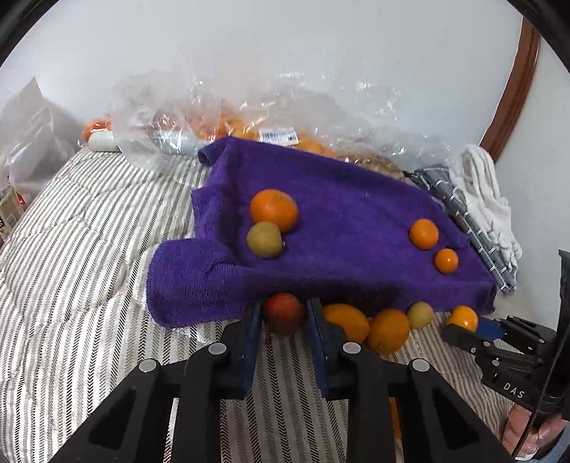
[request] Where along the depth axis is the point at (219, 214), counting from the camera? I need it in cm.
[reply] 15.4cm
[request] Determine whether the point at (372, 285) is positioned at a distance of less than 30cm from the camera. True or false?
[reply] true
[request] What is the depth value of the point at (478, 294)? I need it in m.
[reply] 0.192m
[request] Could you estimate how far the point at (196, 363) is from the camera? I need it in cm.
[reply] 6.4cm
